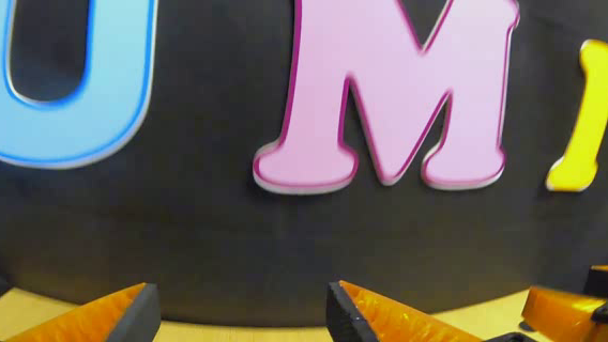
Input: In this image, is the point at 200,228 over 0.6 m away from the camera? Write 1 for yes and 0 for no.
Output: 0
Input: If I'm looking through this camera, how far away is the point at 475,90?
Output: about 0.366 m
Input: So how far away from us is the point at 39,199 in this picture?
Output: about 0.305 m
